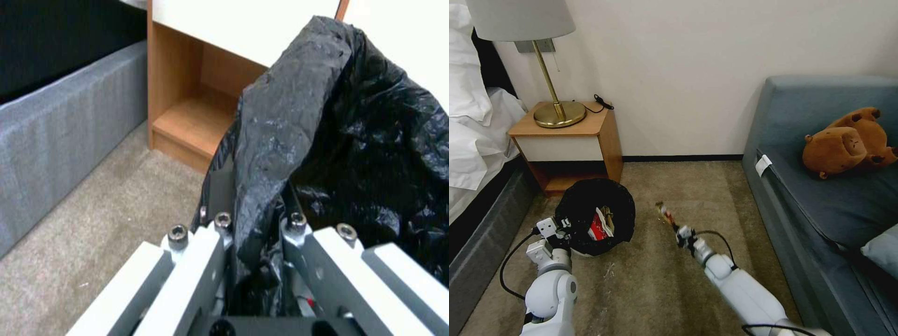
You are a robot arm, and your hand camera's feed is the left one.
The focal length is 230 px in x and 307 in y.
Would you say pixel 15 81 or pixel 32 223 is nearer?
pixel 15 81

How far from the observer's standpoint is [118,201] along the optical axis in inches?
20.92

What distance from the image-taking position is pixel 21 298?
0.378m

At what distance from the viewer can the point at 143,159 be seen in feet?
2.080

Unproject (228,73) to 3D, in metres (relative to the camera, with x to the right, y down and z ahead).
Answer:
(0.017, -0.248, 0.804)

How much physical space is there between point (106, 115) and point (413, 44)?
63.5 cm

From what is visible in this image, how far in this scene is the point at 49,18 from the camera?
15.97 inches

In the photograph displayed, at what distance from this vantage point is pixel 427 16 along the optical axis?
0.357m

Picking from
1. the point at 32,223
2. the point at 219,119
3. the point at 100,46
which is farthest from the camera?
the point at 219,119

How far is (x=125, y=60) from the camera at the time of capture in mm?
585

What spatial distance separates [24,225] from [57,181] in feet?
0.264

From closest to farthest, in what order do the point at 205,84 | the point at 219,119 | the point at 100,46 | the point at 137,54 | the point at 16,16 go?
1. the point at 16,16
2. the point at 100,46
3. the point at 137,54
4. the point at 219,119
5. the point at 205,84

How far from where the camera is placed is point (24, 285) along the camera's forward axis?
1.278 feet

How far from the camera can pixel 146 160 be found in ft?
2.080

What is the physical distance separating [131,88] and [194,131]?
0.633 feet

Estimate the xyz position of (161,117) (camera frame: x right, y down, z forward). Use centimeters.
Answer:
(-17.7, -10.8, 65.4)

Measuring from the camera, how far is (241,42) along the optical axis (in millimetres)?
452

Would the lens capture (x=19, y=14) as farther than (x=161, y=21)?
No

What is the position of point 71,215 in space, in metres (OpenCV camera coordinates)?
(-0.325, 0.077, 0.486)

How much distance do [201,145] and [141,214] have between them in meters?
0.203

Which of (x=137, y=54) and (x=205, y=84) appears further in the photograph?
(x=205, y=84)

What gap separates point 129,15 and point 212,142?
1.064 ft

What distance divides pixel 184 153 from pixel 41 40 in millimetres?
349
